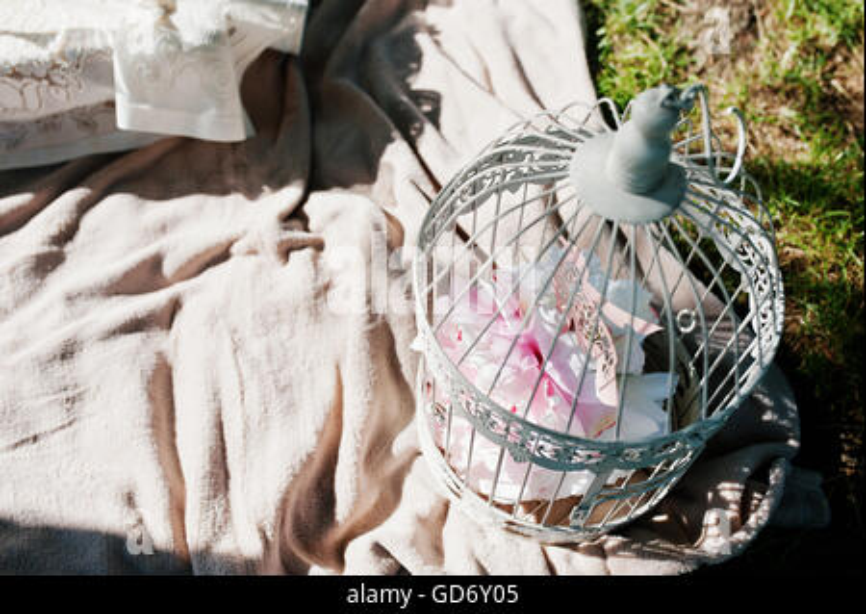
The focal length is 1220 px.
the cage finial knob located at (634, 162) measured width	8.2 centimetres
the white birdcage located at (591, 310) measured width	24.8 centimetres
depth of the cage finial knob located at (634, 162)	66.5 centimetres
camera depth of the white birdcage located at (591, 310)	80.6 centimetres
